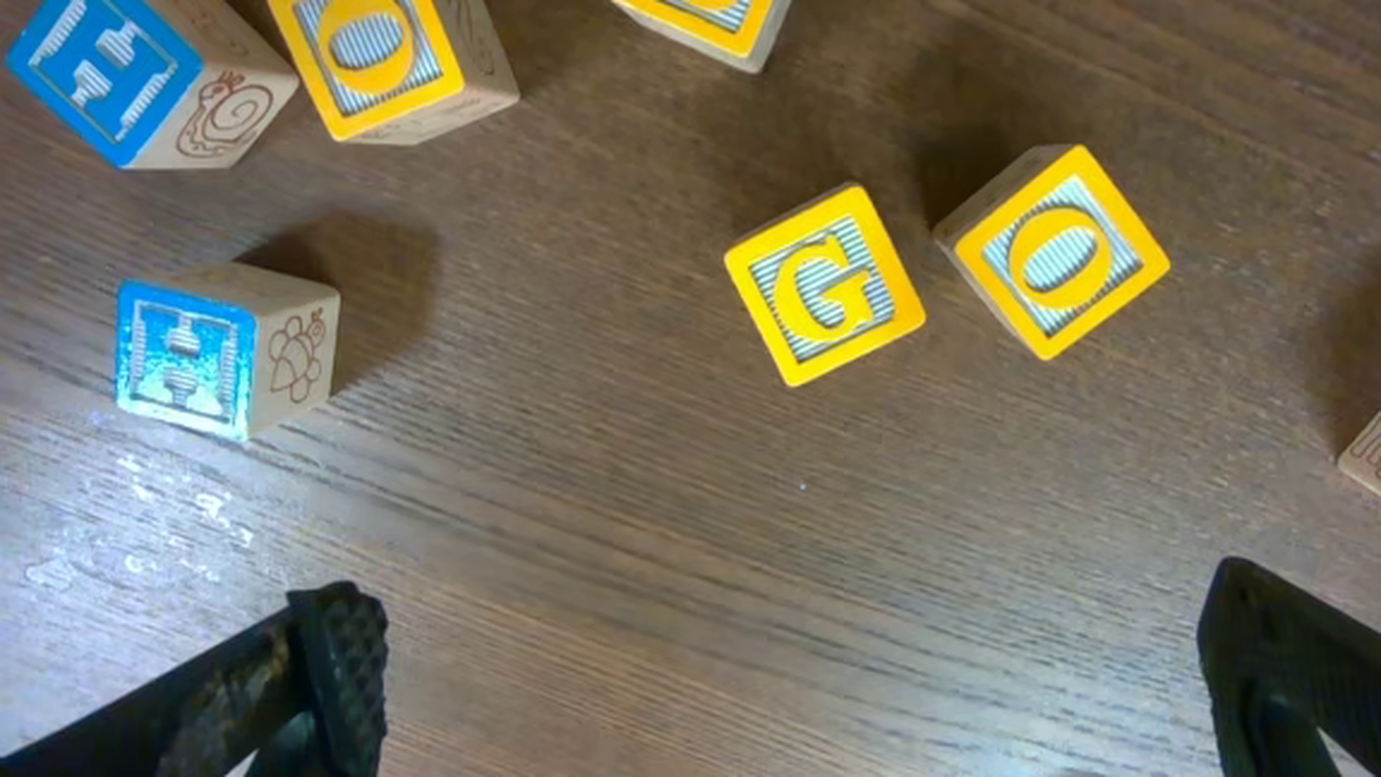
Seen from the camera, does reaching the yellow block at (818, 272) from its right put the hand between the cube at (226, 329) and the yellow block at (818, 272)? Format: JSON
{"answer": "no"}
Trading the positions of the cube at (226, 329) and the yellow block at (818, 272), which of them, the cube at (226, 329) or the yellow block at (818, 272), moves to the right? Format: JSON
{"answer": "the cube"}
